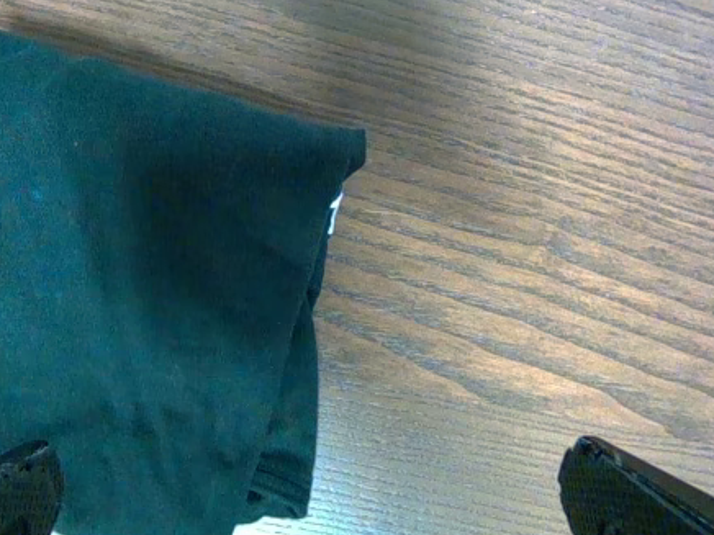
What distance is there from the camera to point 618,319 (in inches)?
9.50

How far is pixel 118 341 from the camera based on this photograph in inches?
6.93

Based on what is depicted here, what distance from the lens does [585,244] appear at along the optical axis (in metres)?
0.241

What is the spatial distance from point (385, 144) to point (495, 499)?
0.514ft

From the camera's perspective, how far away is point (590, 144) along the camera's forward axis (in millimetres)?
244

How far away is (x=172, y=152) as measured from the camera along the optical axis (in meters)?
0.173

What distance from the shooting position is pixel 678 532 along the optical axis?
2.77 inches

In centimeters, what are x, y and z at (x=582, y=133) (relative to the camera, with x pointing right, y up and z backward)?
(9.9, 5.9, -24.4)

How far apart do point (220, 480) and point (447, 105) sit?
0.580 ft

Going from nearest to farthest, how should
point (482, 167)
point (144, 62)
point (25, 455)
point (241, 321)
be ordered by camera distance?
point (25, 455)
point (241, 321)
point (144, 62)
point (482, 167)

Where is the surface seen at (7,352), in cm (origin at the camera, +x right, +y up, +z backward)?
(-11.9, -2.9, -17.0)

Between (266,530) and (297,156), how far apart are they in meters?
0.147

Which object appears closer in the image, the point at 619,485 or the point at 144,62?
the point at 619,485

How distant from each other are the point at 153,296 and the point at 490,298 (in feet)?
0.451

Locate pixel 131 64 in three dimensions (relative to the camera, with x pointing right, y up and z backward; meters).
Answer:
(-0.092, 0.083, -0.211)

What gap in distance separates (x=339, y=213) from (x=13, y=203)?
11.9 centimetres

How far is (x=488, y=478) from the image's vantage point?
22.6 cm

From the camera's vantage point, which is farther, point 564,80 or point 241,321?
point 564,80

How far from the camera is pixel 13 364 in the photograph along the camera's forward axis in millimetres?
171

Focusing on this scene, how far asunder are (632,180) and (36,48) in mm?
244

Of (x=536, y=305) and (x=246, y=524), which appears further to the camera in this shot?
(x=536, y=305)

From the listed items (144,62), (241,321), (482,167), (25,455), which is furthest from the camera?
(482,167)

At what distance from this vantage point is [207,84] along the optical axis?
21.6 centimetres
